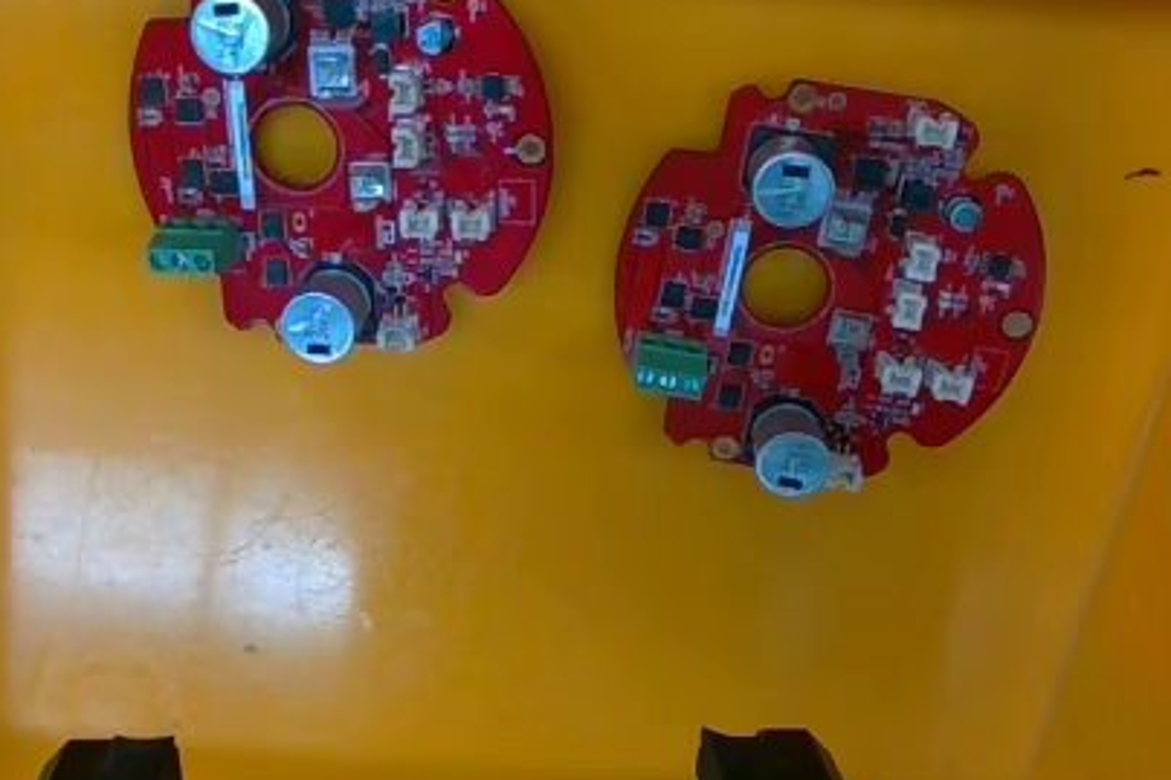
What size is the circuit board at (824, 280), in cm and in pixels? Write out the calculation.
Real size ~ 9.2 cm
Opposite edges: (644, 188), (1012, 378)
Size in the image = sqrt((1012 - 644)**2 + (378 - 188)**2) = 414 px
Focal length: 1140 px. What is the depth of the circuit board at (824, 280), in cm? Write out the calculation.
Distance from the camera = focal length * real size / size in the image = 1140 * 9.2 / 414 = 25.3 cm
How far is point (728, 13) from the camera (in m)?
0.239
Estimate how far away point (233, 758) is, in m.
0.313
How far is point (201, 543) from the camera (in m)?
0.288
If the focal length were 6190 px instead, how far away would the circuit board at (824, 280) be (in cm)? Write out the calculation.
Distance from the camera = focal length * real size / size in the image = 6190 * 9.2 / 414 = 137.6 cm
